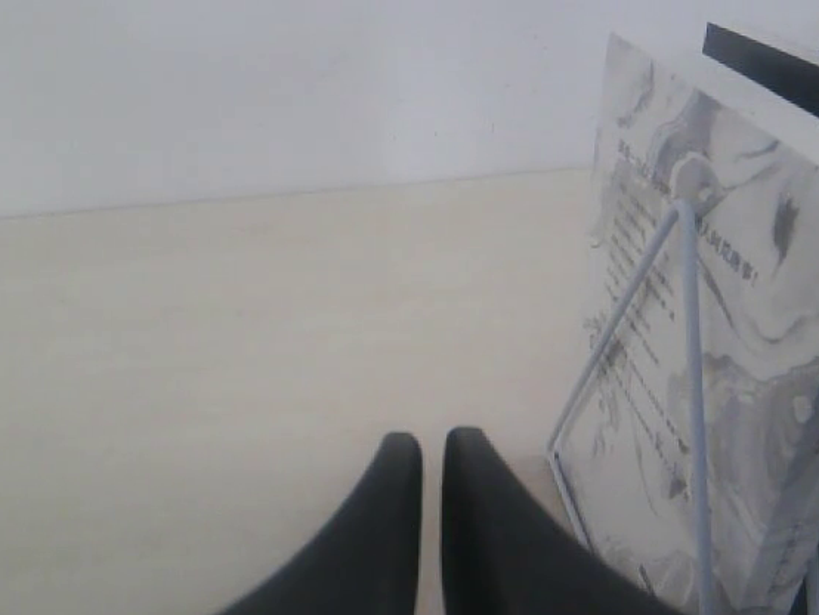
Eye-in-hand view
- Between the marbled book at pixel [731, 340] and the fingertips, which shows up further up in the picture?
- the marbled book at pixel [731, 340]
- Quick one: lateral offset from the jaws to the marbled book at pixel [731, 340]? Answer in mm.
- 82 mm to the right
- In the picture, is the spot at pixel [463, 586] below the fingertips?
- yes
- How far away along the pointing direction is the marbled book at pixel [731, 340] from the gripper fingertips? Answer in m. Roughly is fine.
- 0.09 m
